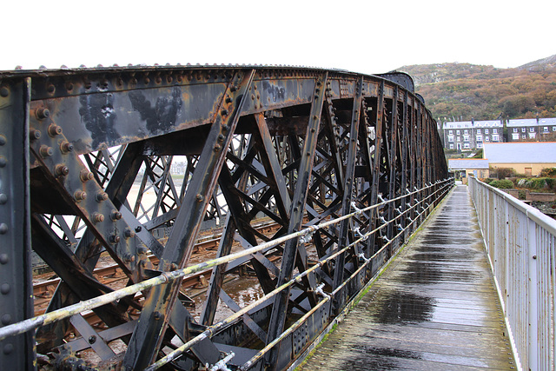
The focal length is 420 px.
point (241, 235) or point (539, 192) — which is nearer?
point (241, 235)

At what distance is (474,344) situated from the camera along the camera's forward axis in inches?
183

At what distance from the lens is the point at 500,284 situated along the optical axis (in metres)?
5.86

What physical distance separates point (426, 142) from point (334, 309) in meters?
13.9

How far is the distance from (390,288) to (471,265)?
2.51 meters

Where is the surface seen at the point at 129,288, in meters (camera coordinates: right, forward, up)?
(-0.71, 2.00, -0.49)

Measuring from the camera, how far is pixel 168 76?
2.80 metres

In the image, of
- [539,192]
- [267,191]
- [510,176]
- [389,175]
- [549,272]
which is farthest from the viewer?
[510,176]

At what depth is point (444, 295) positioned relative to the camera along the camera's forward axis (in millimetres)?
6430

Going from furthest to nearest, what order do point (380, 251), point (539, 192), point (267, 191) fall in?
point (539, 192)
point (380, 251)
point (267, 191)

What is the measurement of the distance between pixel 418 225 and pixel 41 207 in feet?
43.8

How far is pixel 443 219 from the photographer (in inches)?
636

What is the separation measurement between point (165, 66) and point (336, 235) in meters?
4.59

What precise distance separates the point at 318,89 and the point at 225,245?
221cm

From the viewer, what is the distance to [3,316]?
5.69ft

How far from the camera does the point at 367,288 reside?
6.81 metres

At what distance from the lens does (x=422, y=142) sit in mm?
15547

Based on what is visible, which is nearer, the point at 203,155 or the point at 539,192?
the point at 203,155

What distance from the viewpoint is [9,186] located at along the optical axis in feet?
5.93

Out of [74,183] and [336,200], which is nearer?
[74,183]

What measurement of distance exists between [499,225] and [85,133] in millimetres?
5881

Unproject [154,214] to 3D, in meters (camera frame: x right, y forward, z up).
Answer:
(-3.85, 13.09, -0.89)

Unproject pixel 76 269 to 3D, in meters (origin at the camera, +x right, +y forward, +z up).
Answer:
(-1.37, 2.86, -0.57)
